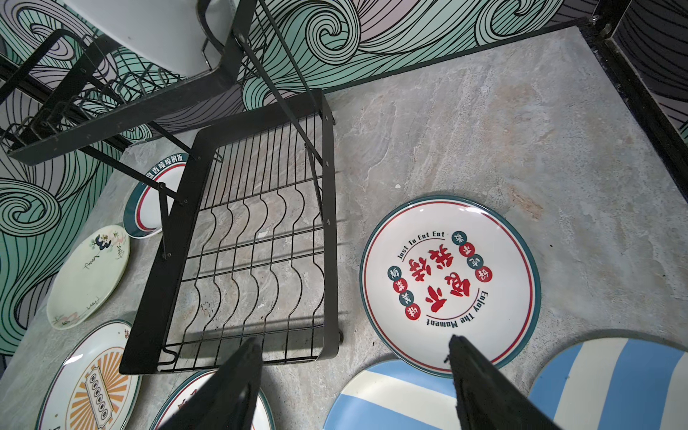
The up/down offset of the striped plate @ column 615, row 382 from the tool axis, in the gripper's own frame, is 14.6 cm down.
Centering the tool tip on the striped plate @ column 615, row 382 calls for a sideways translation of 24.6 cm to the right.
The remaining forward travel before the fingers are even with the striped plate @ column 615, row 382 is 7.4 cm.
